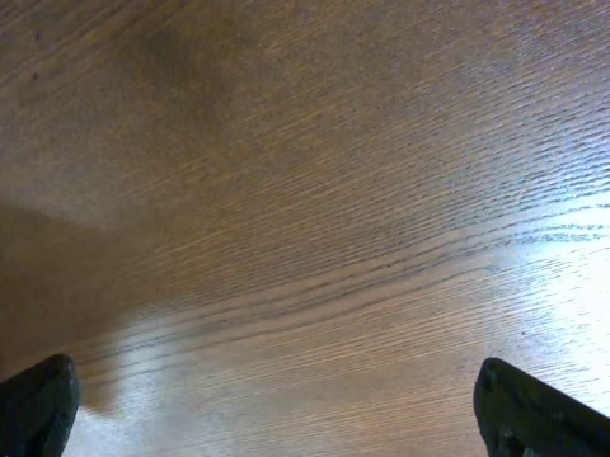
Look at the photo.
Question: what is distance of pixel (73,277) to the camera
Answer in millimeters. Number only.
Answer: 240

Question: Are the camera and pixel (142,345) separated by more than 350 mm? Answer yes or no.
Answer: no

Question: Measured from the camera, is pixel (372,238) farther than pixel (137,348)? Answer yes or no.
Answer: no

Question: distance from camera to pixel (9,304)? Answer in millimeters. Number only.
Answer: 255

Question: quick check: pixel (122,276) or pixel (589,161) closer to cam?
Answer: pixel (589,161)

Question: What's the 3D distance pixel (73,277) to pixel (9,304)? Answer in millimeters. Number only.
Answer: 58

